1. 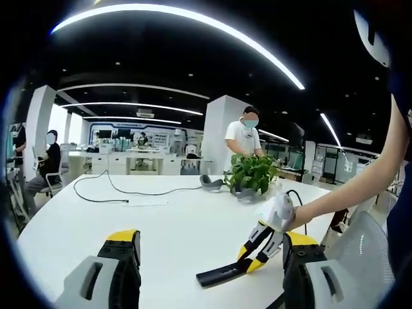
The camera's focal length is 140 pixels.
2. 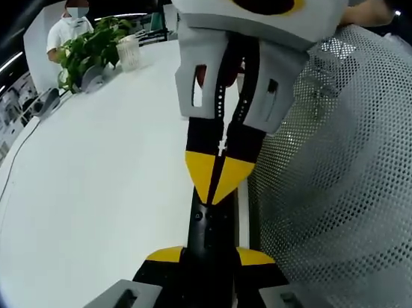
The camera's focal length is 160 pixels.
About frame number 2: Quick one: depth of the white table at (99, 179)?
about 6.6 inches

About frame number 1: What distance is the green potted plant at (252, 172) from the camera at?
about 32.0 inches

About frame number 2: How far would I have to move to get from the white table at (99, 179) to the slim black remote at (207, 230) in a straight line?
about 6.0 inches

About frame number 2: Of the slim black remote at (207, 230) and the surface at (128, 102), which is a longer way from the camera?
the surface at (128, 102)

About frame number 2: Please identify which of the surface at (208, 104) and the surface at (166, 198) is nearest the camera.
the surface at (208, 104)

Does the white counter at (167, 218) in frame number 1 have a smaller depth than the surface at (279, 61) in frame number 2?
no

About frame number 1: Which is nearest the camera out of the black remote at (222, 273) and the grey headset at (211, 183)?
the black remote

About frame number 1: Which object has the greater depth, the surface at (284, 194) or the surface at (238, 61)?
the surface at (238, 61)

